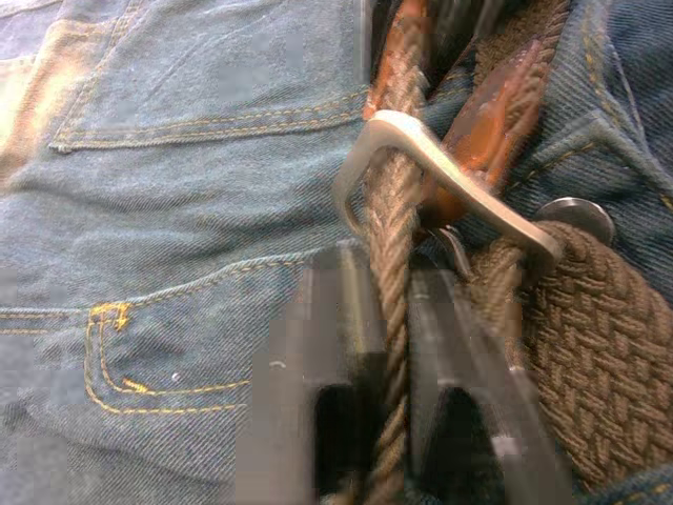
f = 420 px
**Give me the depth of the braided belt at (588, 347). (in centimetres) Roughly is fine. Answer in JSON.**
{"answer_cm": 7}

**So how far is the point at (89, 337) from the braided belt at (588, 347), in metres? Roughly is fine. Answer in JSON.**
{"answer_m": 0.15}

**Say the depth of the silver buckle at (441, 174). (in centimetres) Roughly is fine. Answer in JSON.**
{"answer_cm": 7}

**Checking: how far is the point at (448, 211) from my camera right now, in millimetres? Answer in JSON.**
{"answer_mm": 78}

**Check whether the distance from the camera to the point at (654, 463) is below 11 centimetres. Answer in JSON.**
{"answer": true}

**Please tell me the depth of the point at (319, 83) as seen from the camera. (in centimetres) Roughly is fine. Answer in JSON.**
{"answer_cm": 16}

